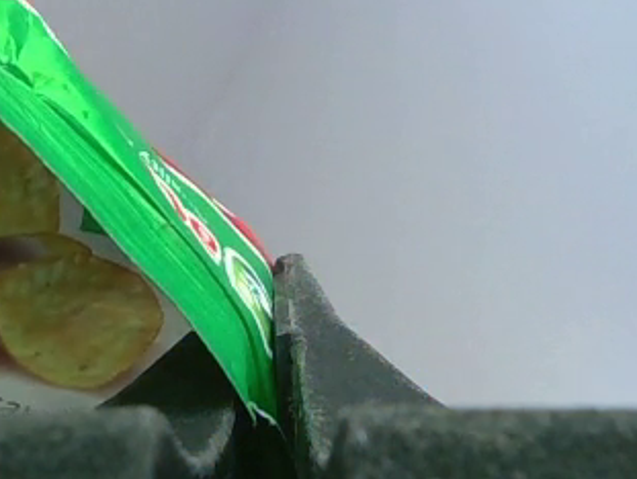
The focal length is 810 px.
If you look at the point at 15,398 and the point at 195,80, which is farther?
the point at 195,80

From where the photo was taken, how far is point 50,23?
0.757 m

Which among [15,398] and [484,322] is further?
[484,322]

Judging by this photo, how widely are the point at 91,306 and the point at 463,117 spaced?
689 millimetres

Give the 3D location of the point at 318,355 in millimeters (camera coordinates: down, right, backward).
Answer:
(13, 0, -95)

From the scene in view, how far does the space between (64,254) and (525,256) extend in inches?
26.30

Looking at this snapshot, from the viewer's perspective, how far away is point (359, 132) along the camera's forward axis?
0.854 m

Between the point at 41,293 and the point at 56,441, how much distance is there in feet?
0.317

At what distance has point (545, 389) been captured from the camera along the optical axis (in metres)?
0.747

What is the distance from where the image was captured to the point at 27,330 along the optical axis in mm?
127

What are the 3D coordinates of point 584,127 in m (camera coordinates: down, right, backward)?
(-0.098, 0.232, -0.708)

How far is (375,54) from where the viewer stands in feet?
2.736

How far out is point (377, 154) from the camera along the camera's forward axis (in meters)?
0.842

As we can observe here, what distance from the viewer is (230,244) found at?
115mm

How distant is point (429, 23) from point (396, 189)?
0.170 meters

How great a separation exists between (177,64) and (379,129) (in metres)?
0.254

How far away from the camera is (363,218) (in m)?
0.859

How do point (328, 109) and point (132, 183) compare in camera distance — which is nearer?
point (132, 183)

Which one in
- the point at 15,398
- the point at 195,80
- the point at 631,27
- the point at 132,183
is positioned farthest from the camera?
the point at 195,80

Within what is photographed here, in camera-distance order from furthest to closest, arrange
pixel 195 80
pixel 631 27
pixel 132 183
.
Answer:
pixel 195 80, pixel 631 27, pixel 132 183

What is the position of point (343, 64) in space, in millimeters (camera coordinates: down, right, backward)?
(-189, 26, -861)

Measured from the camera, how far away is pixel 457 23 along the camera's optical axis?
0.774m

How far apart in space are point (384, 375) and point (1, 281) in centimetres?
6.7
